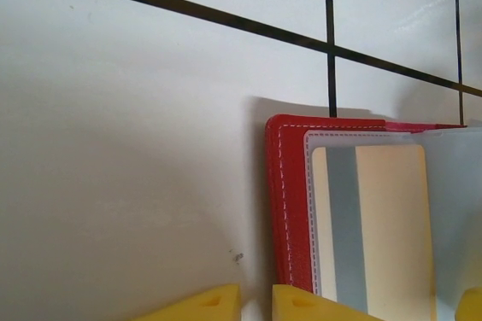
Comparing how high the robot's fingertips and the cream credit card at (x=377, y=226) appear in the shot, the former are lower.
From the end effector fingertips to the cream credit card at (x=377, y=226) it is 5.2cm.
